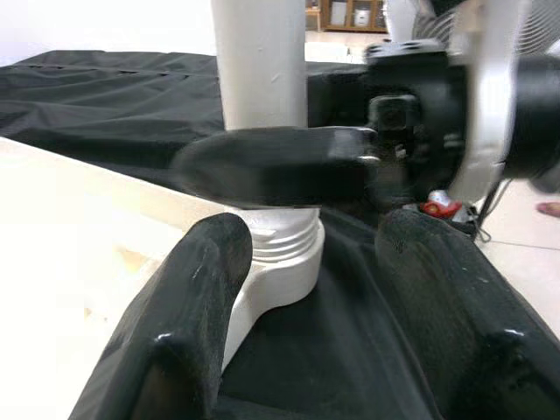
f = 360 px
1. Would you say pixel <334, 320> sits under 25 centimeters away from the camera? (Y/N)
Y
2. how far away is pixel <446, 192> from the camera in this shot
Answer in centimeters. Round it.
roughly 13 centimeters
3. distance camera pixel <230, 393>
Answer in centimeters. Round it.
roughly 15 centimeters
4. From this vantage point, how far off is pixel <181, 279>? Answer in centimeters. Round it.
roughly 6 centimeters
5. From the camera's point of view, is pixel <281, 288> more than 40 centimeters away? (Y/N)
N
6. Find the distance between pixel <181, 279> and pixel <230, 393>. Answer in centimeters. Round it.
roughly 11 centimeters
